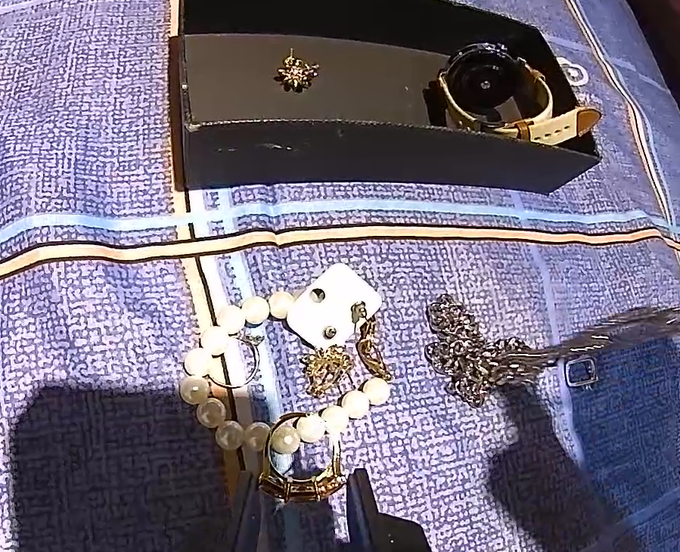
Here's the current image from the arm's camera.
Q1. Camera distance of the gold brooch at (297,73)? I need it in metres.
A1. 0.217 m

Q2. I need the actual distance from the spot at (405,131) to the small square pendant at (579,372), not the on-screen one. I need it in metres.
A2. 0.145 m

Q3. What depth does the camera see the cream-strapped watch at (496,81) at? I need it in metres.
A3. 0.232 m

